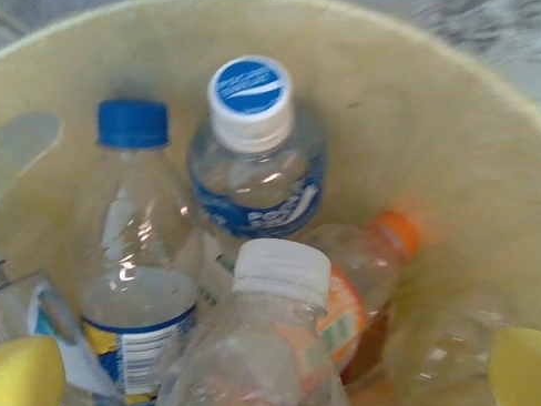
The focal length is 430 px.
camera to pixel (220, 201) distance pls
Tell me briefly.

Depth: 190 mm.

Of pixel (329, 115) and pixel (232, 103), which lies nearer to the camera? Answer in a sentence.

It looks like pixel (232, 103) is nearer.

Order pixel (363, 213) and pixel (345, 313) by distance to the camera: which is closest? Answer in a sentence.

Pixel (345, 313) is closest.

I want to know how far pixel (363, 213) is from pixel (220, 201). Tell me briefly.

Best guess: 101 mm.

Give me the direct distance from pixel (345, 313) to pixel (329, 115). Tell me briefly.

Roughly 89 mm in a straight line.

